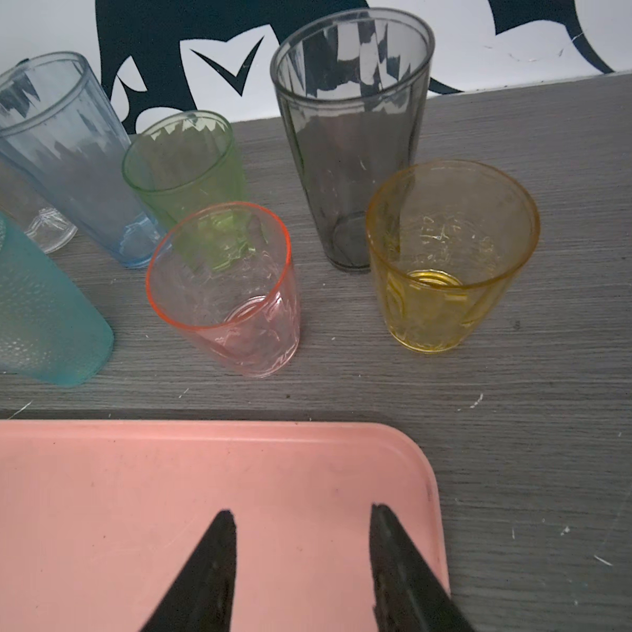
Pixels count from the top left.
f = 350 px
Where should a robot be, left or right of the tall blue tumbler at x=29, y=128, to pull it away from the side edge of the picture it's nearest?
right
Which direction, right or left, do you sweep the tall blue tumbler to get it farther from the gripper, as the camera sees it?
left
